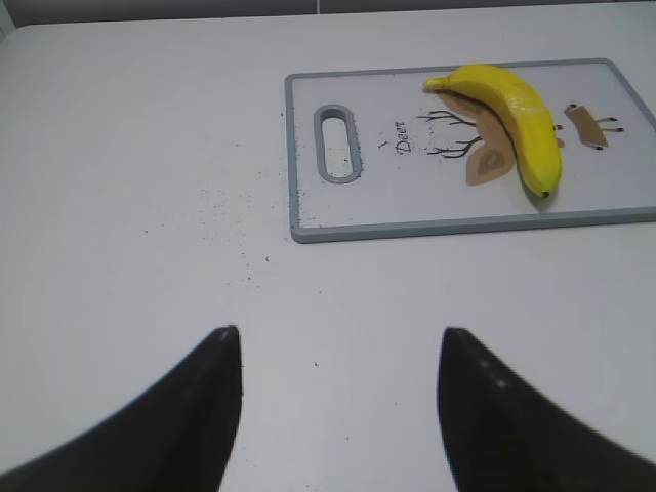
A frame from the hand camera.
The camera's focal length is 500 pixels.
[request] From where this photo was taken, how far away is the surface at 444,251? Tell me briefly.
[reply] Roughly 0.404 m from the viewpoint.
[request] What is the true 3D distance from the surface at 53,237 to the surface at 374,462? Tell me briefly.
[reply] Just about 0.312 m.
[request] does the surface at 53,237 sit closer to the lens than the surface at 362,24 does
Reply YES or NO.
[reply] YES
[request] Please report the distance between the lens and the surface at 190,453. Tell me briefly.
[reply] Roughly 0.083 m from the viewpoint.
